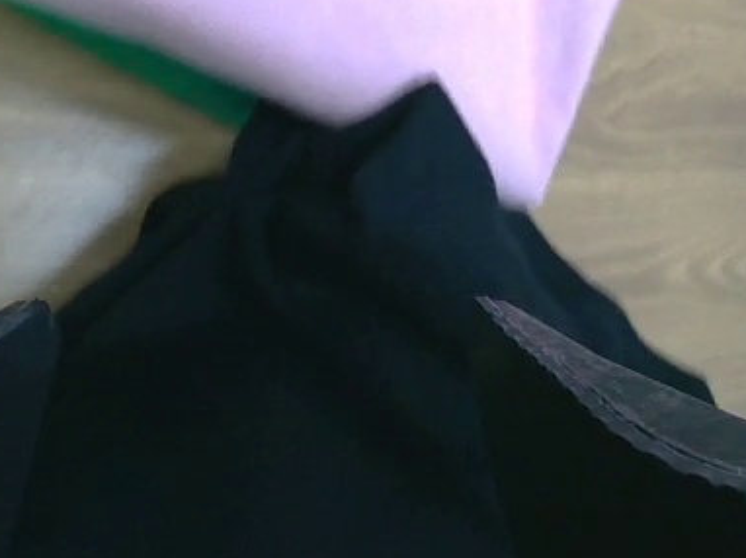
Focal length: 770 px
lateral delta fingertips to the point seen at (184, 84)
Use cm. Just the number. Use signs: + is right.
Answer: -2.3
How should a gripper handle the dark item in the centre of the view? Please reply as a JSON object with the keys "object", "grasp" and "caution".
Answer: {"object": "dark fabric", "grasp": "pinch a raised fold between the fingers", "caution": "lift slowly, as the cloth is limp and may drag neighbouring items"}
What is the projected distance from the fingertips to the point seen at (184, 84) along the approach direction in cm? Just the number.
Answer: 8.2
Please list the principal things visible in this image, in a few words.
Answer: Dark fabric, pink material, a green edge, a wood-grain surface and gripper fingers.
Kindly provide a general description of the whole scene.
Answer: A rumpled piece of very dark fabric fills much of the view, with dark gripper fingers entering from the left and right edges. Behind it lie a pale pink item and a strip of green. They rest on a surface with a wood-grain pattern, which has a bright reflection on the left.
